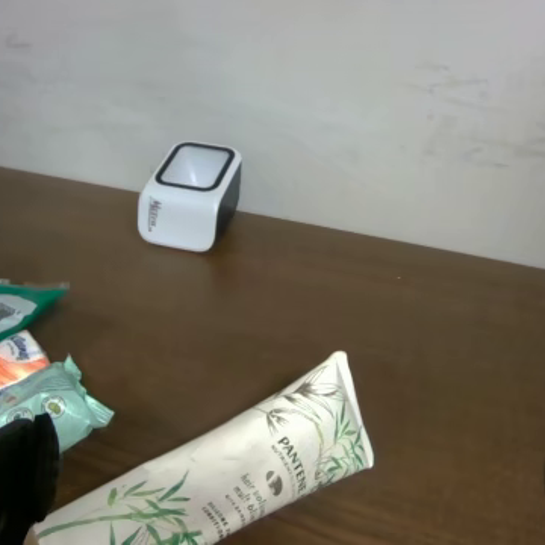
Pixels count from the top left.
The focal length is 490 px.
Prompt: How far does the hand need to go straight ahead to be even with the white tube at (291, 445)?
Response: 12.6 cm

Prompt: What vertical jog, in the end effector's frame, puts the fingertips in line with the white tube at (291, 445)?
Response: down: 12.1 cm

